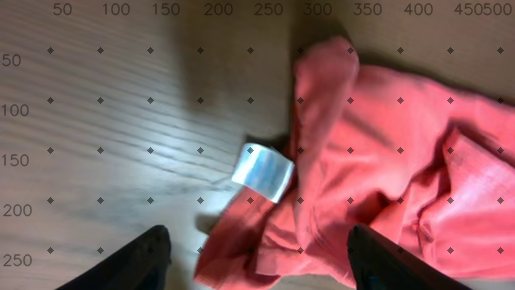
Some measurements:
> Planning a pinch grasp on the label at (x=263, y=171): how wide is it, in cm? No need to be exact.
4 cm
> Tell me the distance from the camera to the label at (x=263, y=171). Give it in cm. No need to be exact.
18 cm
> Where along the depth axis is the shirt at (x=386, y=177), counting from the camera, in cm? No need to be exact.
17 cm
